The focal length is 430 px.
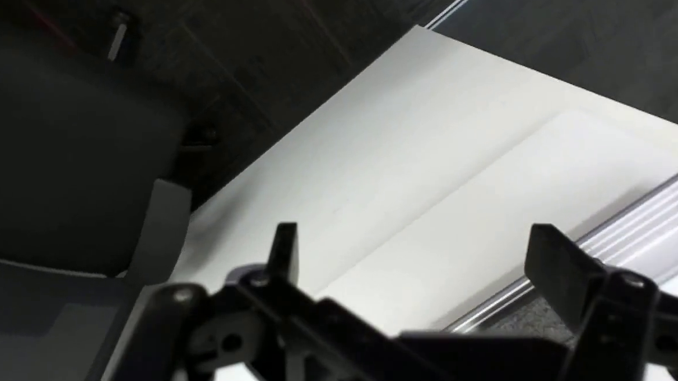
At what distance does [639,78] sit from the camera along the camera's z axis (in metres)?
1.592

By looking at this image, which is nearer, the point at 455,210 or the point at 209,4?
the point at 455,210

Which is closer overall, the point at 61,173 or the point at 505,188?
the point at 505,188

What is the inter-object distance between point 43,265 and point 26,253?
4.0cm

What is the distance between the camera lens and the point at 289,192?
103.8 centimetres

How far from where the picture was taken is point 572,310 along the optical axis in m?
0.132

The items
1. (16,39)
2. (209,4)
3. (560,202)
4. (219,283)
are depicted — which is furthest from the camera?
(209,4)

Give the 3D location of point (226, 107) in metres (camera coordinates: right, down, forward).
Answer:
(-0.361, -0.267, 1.363)

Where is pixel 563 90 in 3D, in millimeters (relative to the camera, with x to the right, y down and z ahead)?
(344, -153, 660)

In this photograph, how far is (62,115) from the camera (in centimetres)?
78.9

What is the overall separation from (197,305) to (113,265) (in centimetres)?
94.2

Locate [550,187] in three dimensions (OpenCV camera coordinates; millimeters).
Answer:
(264, -4, 539)

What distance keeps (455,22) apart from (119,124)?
1.055m

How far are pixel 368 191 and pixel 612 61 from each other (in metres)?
1.258

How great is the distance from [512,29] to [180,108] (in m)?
1.114

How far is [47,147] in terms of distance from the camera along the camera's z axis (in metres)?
0.802

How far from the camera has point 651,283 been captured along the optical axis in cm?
11.7

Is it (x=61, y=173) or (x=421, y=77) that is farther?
(x=421, y=77)

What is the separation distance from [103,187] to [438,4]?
3.600 ft

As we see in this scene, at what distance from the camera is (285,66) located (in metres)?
1.342

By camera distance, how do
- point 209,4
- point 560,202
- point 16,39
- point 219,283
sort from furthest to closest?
point 209,4 > point 219,283 > point 16,39 > point 560,202

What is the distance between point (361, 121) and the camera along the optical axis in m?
1.071

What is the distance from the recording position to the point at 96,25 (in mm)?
1190
